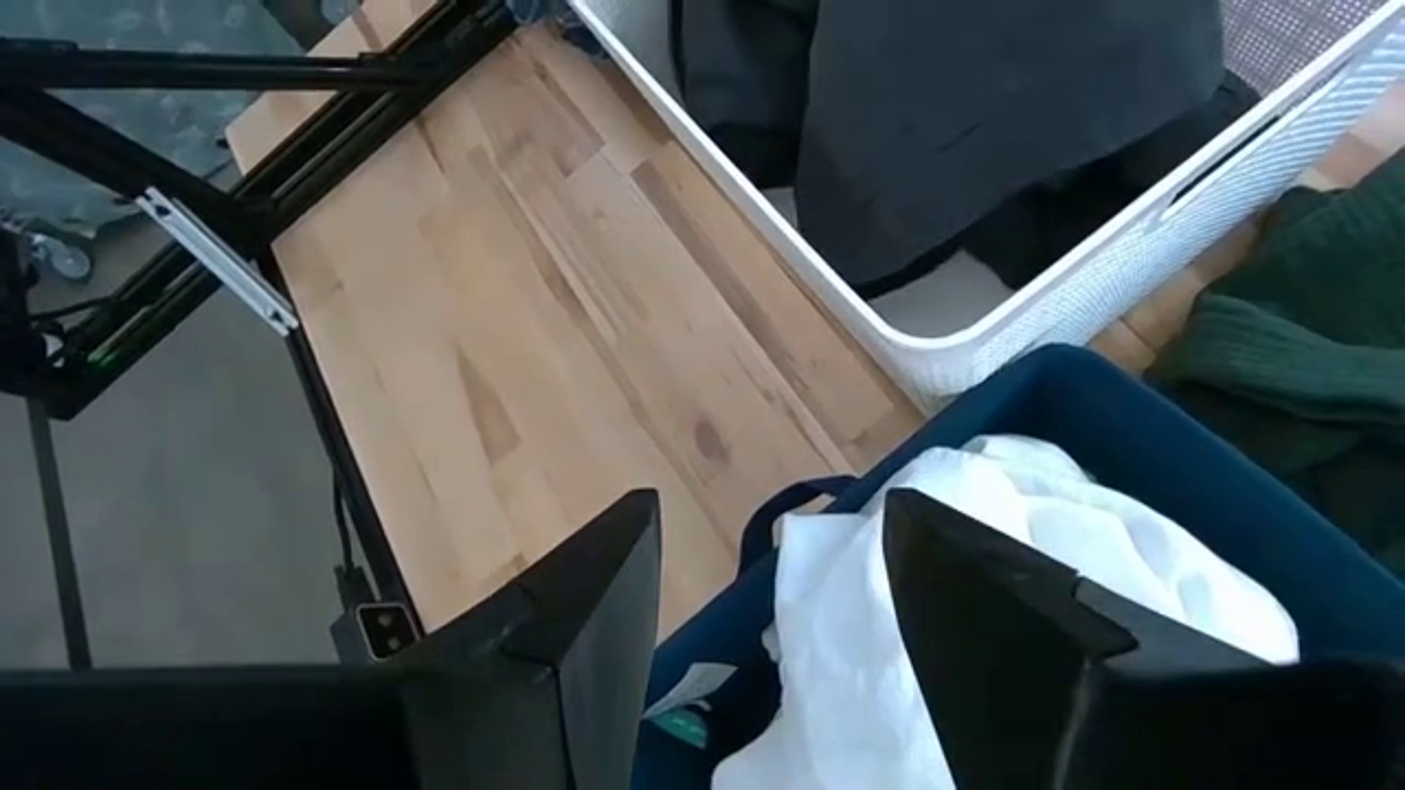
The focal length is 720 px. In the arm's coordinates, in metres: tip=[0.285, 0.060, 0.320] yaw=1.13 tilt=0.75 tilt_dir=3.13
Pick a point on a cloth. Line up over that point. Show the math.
Cloth: pixel (1280, 365)
Spot straight below the gripper: (945, 594)
Error right in the picture ≈ 0.163 m
Error up in the picture ≈ 0.097 m
Picture right, in the arm's axes = (cos(yaw), sin(yaw)) = (cos(1.13), sin(1.13)) = (0.427, 0.904)
Picture up, in the arm's axes = (-sin(yaw), cos(yaw)) = (-0.904, 0.427)
Move = error right × picture right + error up × picture up = 0.163 × (0.427, 0.904) + 0.097 × (-0.904, 0.427) = (-0.018, 0.189) m
New position = tip + move = (0.285, 0.060) + (-0.018, 0.189) = (0.267, 0.249) m
Length of the move = √((-0.018)² + 0.189²) = 0.190 m
Already lined up (within 0.02 m)? 0.190 ≥ 0.02, so no
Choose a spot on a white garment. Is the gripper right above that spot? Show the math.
White garment: pixel (846, 738)
Spot straight below the gripper: (945, 594)
Error right in the picture ≈ -0.023 m
Error up in the picture ≈ -0.053 m
Picture right, in the arm's axes = (cos(yaw), sin(yaw)) = (cos(1.13), sin(1.13)) = (0.427, 0.904)
Picture up, in the arm's axes = (-sin(yaw), cos(yaw)) = (-0.904, 0.427)
Move = error right × picture right + error up × picture up = -0.023 × (0.427, 0.904) + (-0.053) × (-0.904, 0.427) = (0.038, -0.043) m
New position = tip + move = (0.285, 0.060) + (0.038, -0.043) = (0.323, 0.017) m
Length of the move = √(0.038² + (-0.043)²) = 0.057 m
Lined up (within 0.02 m)? 0.057 ≥ 0.02, so no
